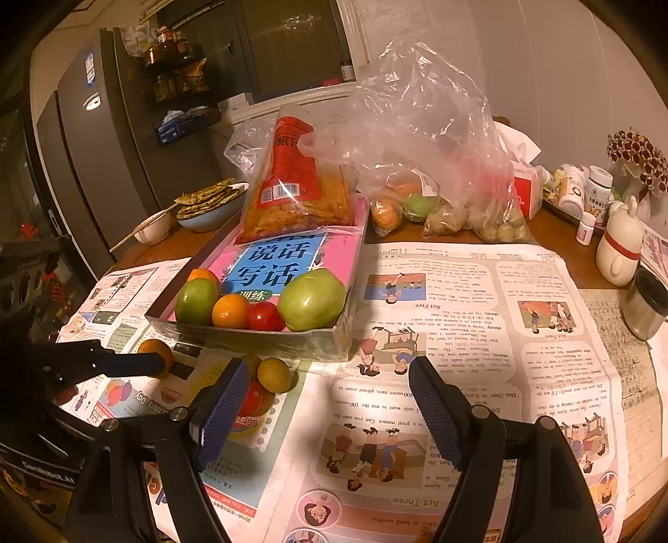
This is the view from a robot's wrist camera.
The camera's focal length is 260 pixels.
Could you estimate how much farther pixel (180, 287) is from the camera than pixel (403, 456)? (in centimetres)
15.6 centimetres

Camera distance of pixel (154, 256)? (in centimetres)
46.3 centimetres

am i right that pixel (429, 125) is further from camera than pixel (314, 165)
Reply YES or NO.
NO

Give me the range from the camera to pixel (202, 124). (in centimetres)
89.0 centimetres

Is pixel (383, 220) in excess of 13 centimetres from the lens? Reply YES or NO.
YES

